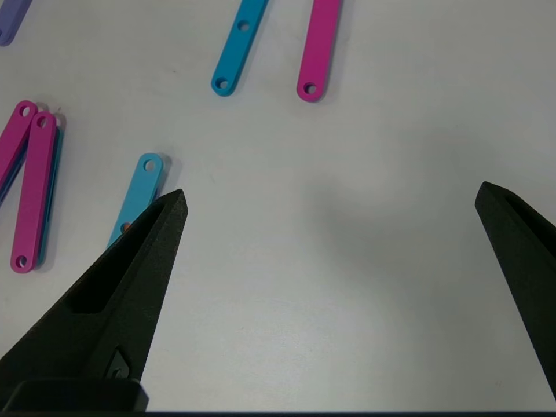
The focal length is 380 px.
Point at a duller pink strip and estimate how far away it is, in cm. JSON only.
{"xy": [41, 145], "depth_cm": 29.8}
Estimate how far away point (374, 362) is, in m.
0.25
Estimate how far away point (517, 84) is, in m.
0.27
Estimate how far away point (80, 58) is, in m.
0.32
